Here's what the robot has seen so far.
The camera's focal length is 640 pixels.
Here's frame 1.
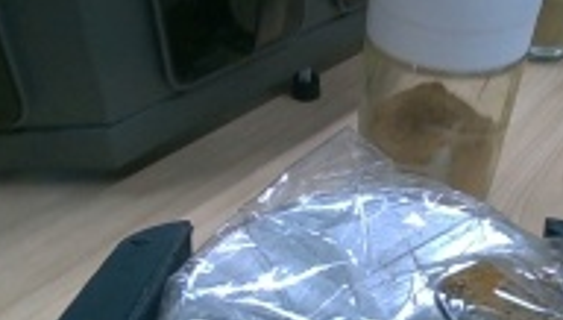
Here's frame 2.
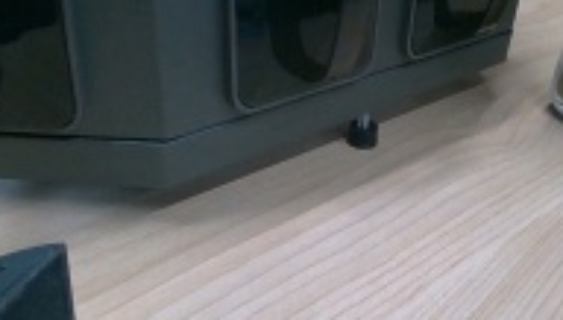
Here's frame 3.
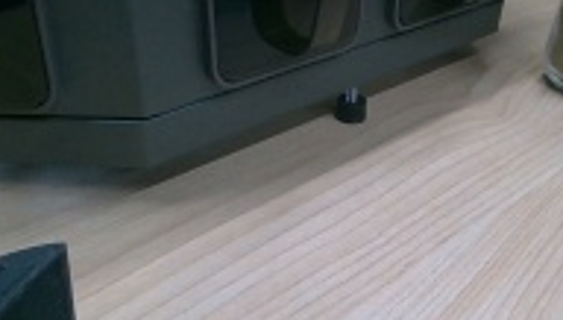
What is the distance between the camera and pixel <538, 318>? 21.8 cm
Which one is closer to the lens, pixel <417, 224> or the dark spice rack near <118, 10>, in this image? the dark spice rack near <118, 10>
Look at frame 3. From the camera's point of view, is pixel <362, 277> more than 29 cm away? nope
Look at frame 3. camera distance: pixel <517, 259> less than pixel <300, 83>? yep
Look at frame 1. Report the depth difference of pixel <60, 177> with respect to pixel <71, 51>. 6.0 cm
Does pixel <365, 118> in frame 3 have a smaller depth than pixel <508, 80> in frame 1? nope
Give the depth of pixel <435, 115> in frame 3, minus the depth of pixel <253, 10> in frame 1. 7.0 cm
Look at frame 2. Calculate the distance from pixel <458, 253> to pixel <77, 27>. 17.3 cm
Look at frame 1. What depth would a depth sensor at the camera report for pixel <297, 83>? 36.2 cm
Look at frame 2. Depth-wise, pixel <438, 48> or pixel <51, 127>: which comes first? pixel <51, 127>
